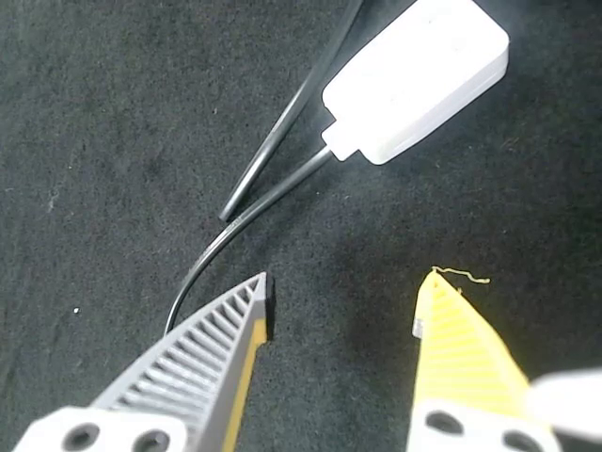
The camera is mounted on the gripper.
farther target (the white corded block seen at column 414, row 79, point column 208, row 105) - point column 208, row 105
the white corded block seen at column 414, row 79–point column 320, row 154 distance - 40 mm
point column 320, row 154 behind point column 593, row 357 (depth) - 34 mm
estimated depth of point column 588, row 364 - 114 mm
point column 356, row 301 depth value - 140 mm
